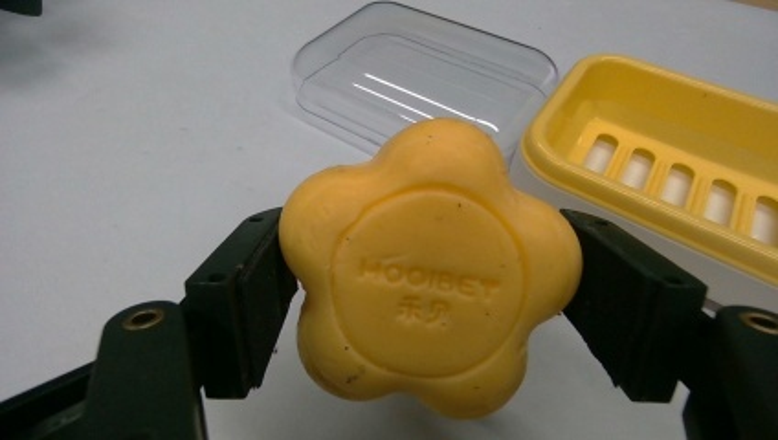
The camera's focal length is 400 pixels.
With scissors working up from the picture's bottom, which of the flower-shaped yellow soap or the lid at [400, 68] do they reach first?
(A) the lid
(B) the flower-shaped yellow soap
B
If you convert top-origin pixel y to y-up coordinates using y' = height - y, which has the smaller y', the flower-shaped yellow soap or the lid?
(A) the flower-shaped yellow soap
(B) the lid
A
